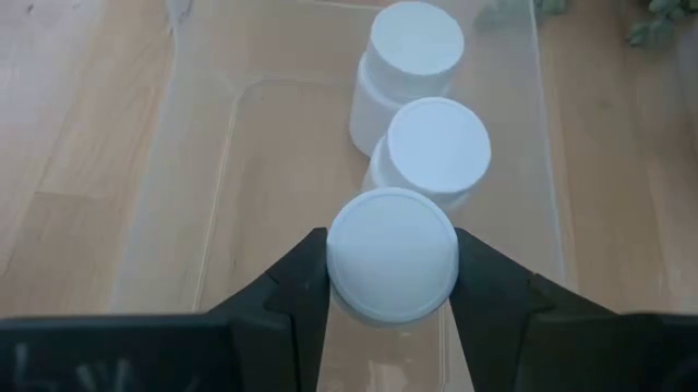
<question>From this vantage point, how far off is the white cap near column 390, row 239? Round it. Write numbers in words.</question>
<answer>nine centimetres</answer>
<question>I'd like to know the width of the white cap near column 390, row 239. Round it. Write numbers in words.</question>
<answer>three centimetres</answer>
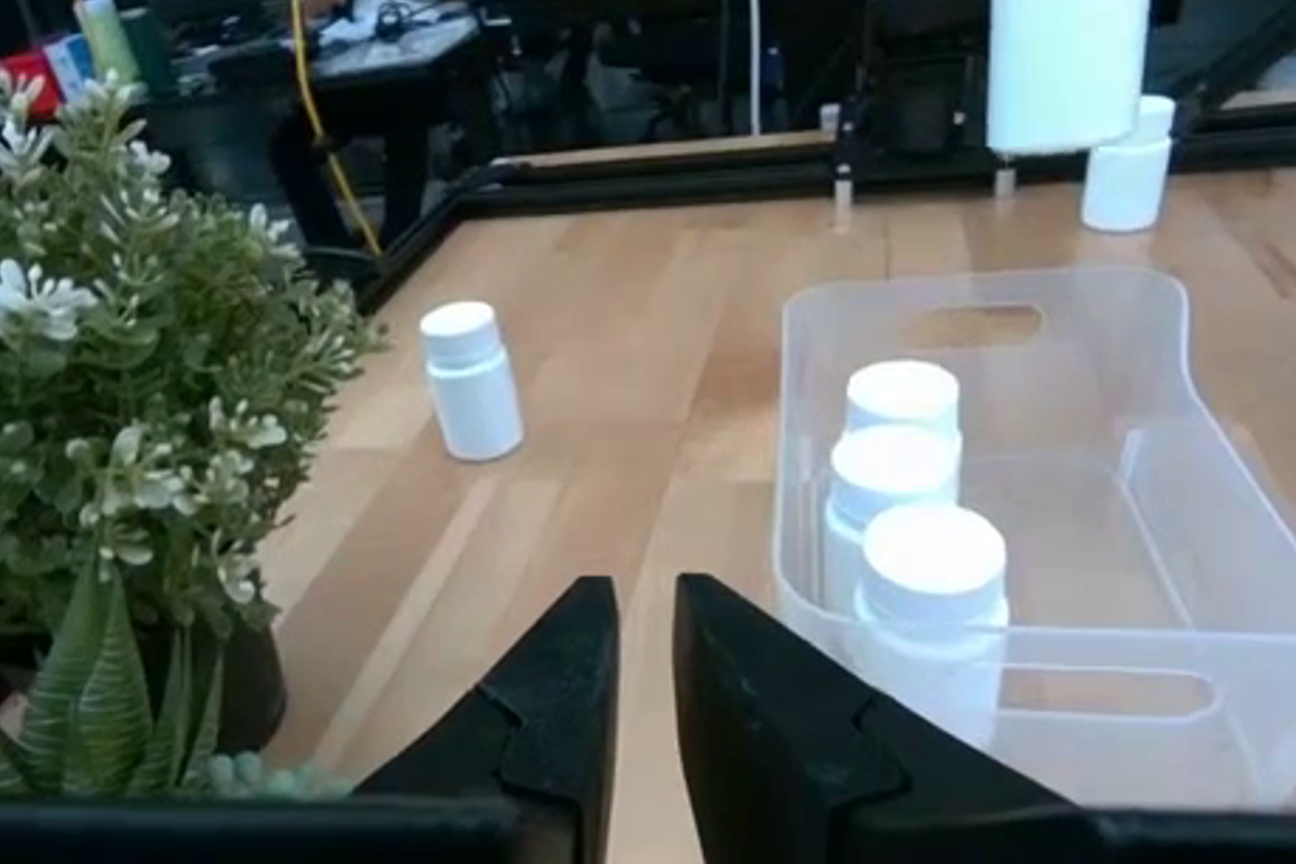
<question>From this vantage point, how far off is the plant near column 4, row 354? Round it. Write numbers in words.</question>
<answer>twenty-one centimetres</answer>
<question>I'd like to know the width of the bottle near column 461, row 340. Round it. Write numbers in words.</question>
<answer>four centimetres</answer>
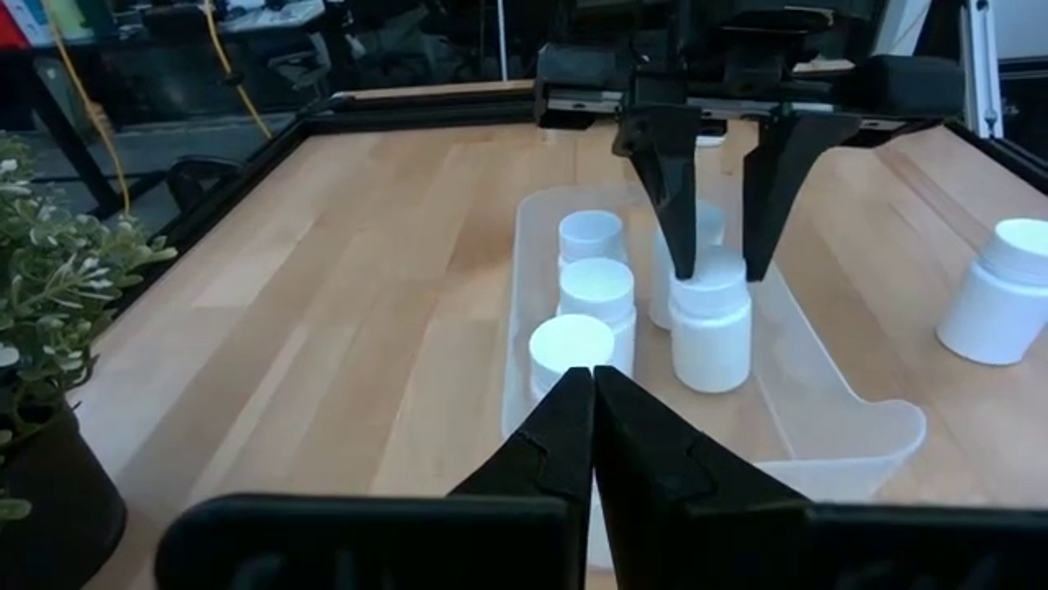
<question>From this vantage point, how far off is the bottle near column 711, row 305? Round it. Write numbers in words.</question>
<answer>twenty-six centimetres</answer>
